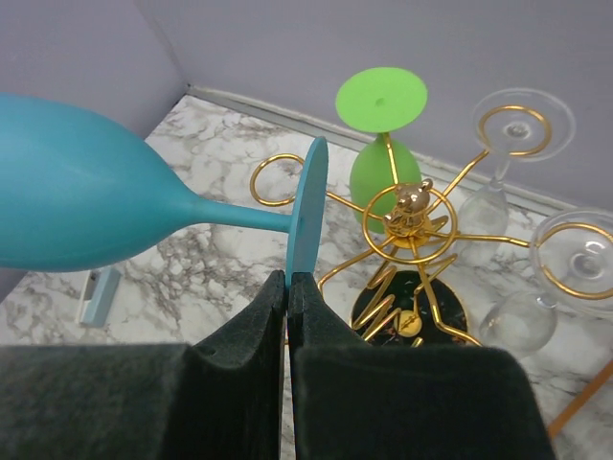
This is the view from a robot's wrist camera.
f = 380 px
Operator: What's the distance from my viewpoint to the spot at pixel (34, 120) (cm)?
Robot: Around 14.9 cm.
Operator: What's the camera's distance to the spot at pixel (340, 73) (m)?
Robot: 0.610 m.
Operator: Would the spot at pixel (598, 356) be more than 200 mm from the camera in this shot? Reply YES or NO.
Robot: YES
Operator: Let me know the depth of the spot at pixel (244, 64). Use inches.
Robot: Maybe 29.0 in.
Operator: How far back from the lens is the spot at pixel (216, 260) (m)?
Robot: I'd estimate 0.646 m.
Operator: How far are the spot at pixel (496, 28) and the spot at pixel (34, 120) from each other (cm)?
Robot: That's roughly 45.0 cm.
